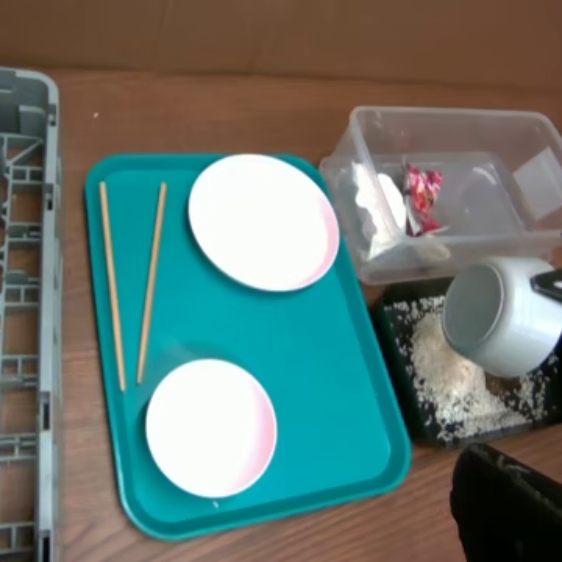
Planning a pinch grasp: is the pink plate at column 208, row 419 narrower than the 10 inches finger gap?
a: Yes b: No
a
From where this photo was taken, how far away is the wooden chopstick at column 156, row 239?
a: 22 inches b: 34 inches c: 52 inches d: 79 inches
a
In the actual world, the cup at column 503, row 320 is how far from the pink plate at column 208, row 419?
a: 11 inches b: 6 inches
a
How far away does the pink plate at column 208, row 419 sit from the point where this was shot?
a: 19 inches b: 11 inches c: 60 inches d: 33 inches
a
